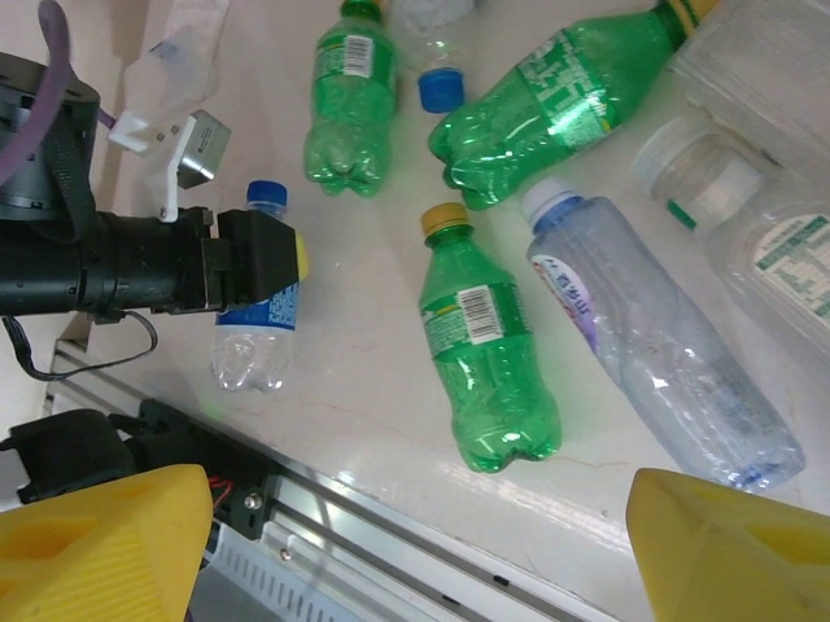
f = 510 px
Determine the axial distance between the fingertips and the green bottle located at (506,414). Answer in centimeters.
roughly 14.9cm
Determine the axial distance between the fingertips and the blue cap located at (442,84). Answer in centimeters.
roughly 29.3cm
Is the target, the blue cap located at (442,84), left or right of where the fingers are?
right
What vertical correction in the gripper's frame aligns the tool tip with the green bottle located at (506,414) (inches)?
down 3.9in
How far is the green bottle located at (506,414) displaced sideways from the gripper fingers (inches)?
right 1.9in
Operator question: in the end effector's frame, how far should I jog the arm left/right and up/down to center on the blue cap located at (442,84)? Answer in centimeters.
right 1.6cm and up 5.5cm
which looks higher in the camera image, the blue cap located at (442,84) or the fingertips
the blue cap located at (442,84)
